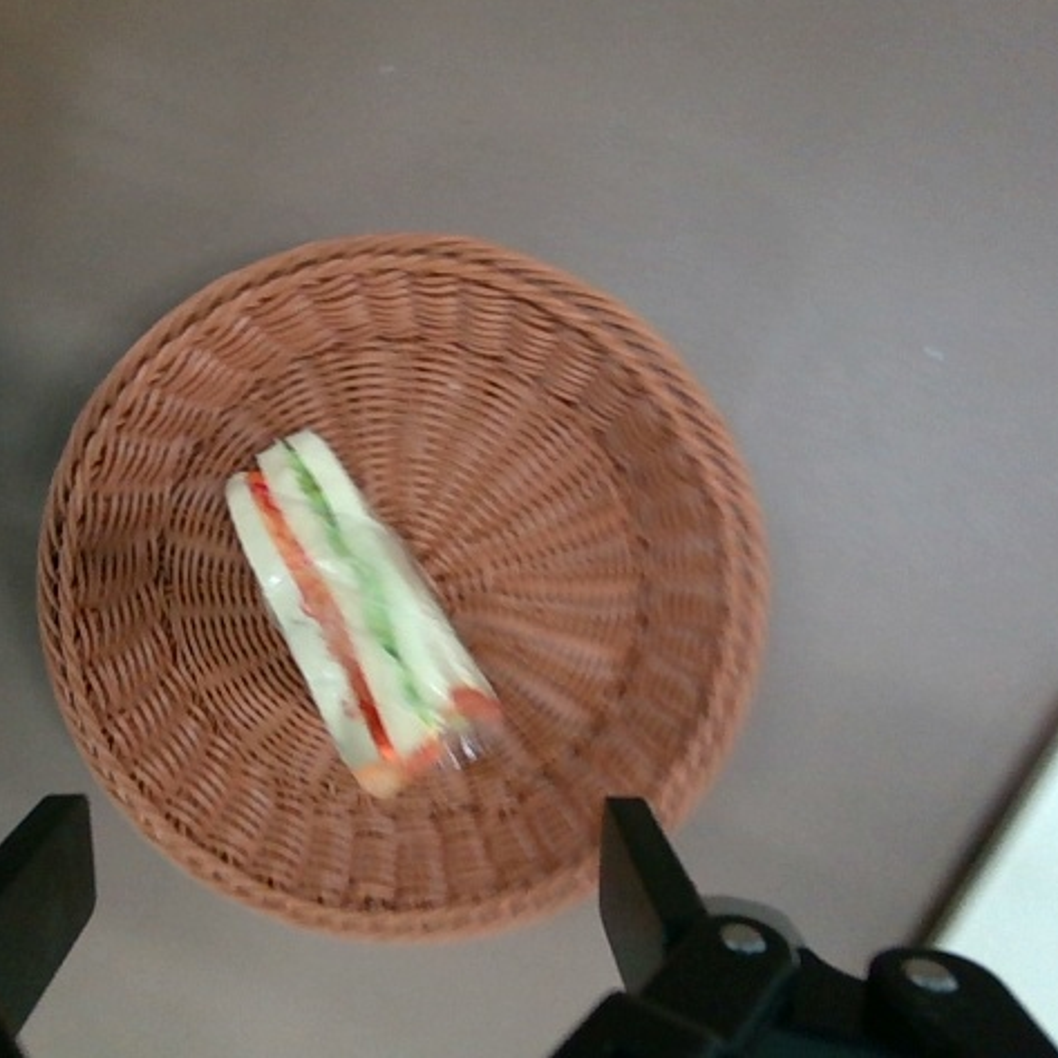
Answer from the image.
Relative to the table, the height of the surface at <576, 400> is 1.6 cm.
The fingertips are 24.0 cm off the table.
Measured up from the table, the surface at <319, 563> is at 7.4 cm.
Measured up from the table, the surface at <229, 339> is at 4.2 cm.
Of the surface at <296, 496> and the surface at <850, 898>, the surface at <850, 898> is lower.
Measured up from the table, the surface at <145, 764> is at 4.3 cm.
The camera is 39.1 cm above the table.
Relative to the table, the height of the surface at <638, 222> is 0.0 cm.
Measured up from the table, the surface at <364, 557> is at 7.7 cm.
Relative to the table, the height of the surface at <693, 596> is 3.8 cm.
